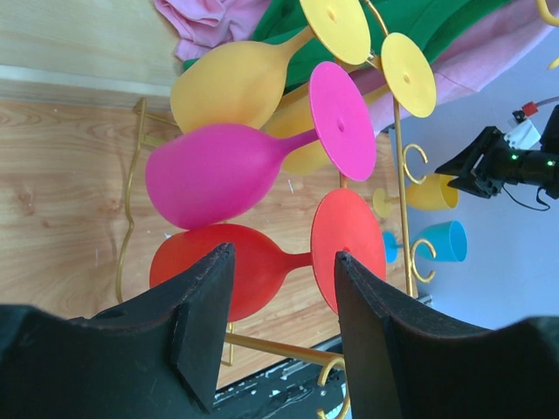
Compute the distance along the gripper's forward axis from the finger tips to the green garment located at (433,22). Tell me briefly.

About 30.1 centimeters along the axis.

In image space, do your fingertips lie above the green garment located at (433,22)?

No.

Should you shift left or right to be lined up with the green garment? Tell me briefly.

For the green garment, it's right.

